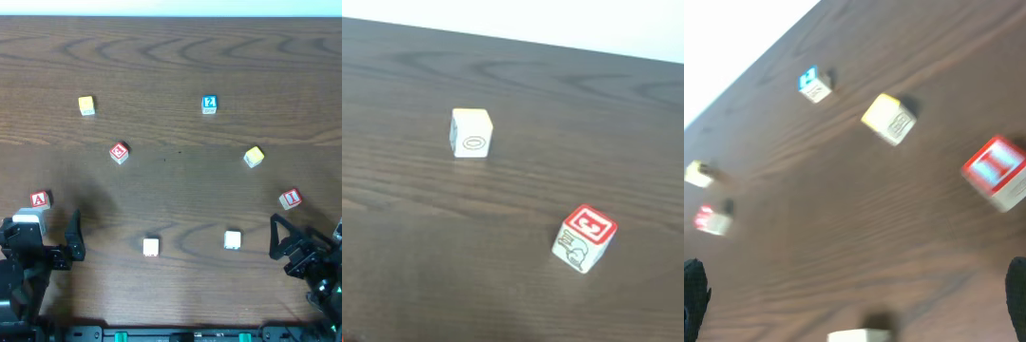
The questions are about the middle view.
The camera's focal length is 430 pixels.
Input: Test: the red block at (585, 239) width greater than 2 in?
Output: no
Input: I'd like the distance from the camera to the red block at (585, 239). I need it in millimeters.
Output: About 283 mm.
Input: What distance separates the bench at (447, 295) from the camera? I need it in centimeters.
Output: About 27.2 cm.
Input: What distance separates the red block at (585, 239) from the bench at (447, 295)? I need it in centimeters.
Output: 9.8 cm
